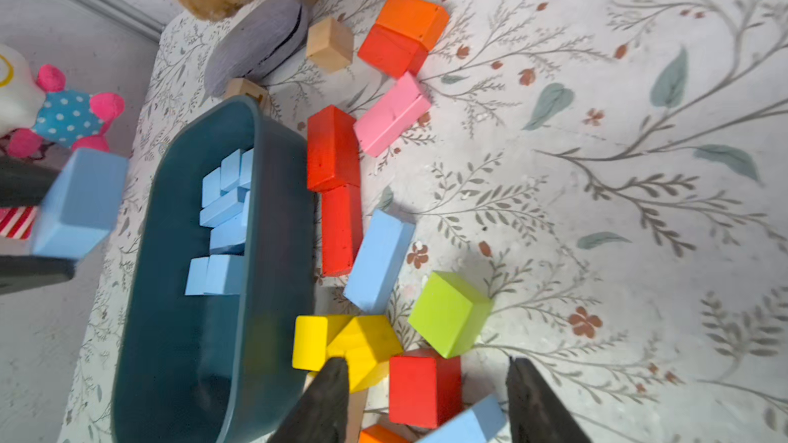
Prompt: Making a collage where they overlap and the real depth order is kept, which of the blue block @ (84,197) or the pink bar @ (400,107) goes in front?
Response: the blue block

Prompt: If the blue block @ (84,197) and the pink bar swapped places, which way would the blue block @ (84,197) have to move across the image, right or left?
Response: right

Prompt: If a scanner bar swept this photo starting at its right side, which would it pass over sooner, the blue block @ (84,197) or the pink bar?
Response: the pink bar

Prompt: Which side edge of the image, right or left, would the teal tray @ (208,382) reach first if pushed sideways along the shortest route out?
Response: left

Prompt: If this photo were printed on thin paper, held up to a light and viewed from the back, on which side would the teal tray @ (208,382) be: right or left?
Response: right

